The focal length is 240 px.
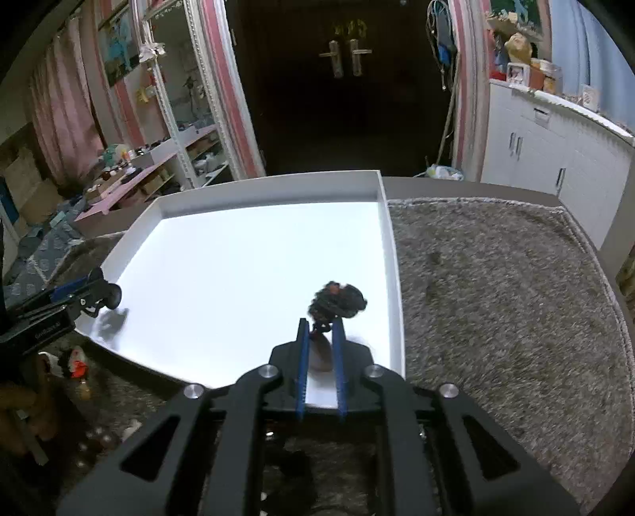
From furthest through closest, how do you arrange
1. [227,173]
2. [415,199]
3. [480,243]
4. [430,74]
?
[227,173], [430,74], [415,199], [480,243]

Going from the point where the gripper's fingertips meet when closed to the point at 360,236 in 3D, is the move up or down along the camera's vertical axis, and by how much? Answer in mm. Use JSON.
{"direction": "up", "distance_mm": 60}

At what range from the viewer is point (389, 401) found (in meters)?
0.06

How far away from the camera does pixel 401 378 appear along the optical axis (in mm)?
72

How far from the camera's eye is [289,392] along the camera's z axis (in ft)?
0.24

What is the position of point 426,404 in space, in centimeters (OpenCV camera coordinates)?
(3.5, 4.7, 6.4)

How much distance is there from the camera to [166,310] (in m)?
0.20

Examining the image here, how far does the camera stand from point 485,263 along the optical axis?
0.19 m

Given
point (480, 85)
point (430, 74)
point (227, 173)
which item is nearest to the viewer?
point (480, 85)

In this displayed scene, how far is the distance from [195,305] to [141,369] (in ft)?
0.26

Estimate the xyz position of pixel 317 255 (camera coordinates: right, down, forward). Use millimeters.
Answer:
(0, -5, 223)

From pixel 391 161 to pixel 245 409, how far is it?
5.965 ft

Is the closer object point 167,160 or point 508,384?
point 508,384

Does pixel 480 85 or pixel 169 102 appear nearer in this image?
pixel 480 85

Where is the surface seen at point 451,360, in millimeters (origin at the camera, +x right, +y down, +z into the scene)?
(90, 67, 136)

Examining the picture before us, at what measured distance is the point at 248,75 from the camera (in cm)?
127.1

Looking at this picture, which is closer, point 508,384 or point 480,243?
point 508,384

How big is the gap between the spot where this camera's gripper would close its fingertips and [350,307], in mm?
20

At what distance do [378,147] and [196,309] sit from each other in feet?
5.53

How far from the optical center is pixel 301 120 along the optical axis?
1500 mm

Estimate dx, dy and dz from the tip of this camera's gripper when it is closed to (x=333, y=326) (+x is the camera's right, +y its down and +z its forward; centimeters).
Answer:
(0.6, -0.5, -1.4)

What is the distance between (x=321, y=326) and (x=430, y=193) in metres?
0.24

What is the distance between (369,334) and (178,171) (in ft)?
5.84

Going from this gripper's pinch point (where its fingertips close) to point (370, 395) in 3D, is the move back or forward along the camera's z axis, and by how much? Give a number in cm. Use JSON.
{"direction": "back", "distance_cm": 5.9}

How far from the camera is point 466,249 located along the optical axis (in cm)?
20.3

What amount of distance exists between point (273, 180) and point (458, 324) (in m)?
0.25

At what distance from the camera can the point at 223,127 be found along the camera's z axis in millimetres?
1263
